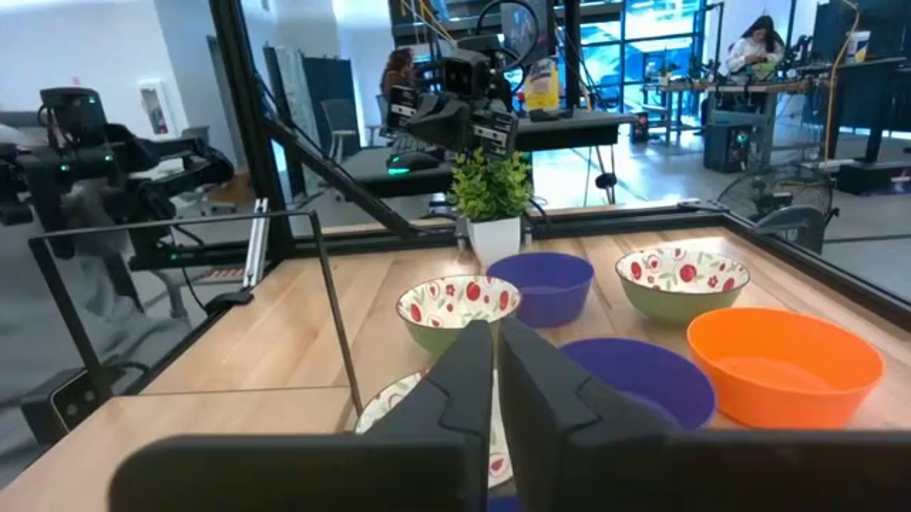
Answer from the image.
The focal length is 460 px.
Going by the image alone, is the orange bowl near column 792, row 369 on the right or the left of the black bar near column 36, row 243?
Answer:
Right
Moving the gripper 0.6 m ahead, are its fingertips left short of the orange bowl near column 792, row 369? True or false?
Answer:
False
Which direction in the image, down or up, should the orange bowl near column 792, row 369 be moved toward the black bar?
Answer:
Up
